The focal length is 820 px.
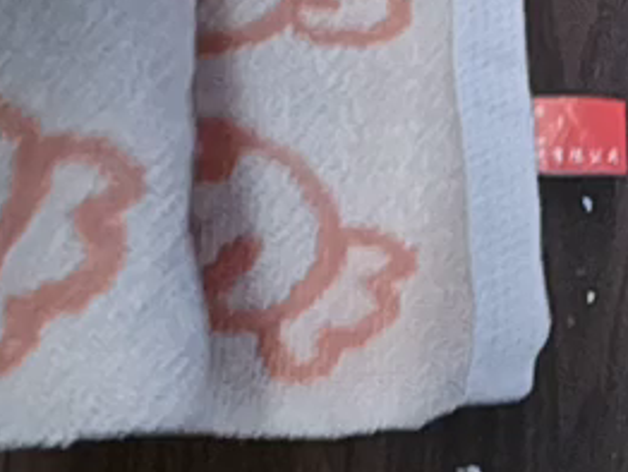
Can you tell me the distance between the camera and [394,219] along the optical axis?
0.470 feet

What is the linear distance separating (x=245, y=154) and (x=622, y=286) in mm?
102

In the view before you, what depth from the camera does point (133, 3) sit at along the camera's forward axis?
103mm

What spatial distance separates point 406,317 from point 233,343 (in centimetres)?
3.0

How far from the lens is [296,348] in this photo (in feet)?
0.452

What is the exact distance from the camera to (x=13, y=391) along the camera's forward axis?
0.091m

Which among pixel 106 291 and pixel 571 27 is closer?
pixel 106 291

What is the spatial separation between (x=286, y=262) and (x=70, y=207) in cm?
5.3

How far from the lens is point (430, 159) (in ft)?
0.480

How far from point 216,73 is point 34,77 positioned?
0.168 feet

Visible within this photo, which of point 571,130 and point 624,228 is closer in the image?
point 571,130

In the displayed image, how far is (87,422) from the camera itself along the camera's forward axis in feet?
0.296

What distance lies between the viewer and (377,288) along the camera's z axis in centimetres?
14.1

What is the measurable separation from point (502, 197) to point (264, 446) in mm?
67

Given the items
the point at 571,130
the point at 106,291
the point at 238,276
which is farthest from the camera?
the point at 571,130

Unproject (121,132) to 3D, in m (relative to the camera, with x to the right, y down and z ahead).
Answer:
(-0.023, -0.012, 0.096)

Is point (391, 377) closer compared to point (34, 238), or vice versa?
point (34, 238)

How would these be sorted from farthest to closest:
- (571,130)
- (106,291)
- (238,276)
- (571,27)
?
(571,27) > (571,130) > (238,276) > (106,291)

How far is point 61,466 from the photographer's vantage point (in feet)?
0.482

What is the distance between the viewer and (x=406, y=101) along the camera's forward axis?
5.82 inches

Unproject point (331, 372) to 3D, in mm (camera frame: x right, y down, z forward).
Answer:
(3, 23, 138)

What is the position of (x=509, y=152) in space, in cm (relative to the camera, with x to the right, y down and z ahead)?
(3.7, -1.5, 15.0)

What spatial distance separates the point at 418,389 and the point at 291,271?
0.030 metres
